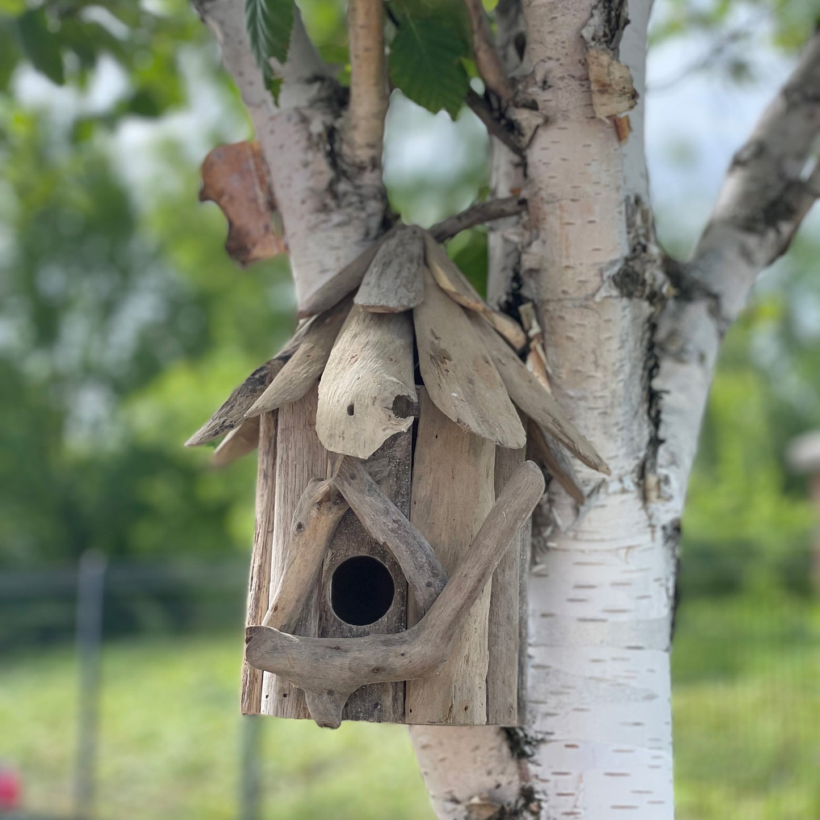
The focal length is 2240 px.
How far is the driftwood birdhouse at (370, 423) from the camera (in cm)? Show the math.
Edges: (398, 224), (398, 722)
Real size ≈ 25.4 cm
Size in the image = 722 − 224 = 498 px
Distance = focal length × real size ÷ size in the image = 2240 × 25.4 ÷ 498 = 114.2 cm
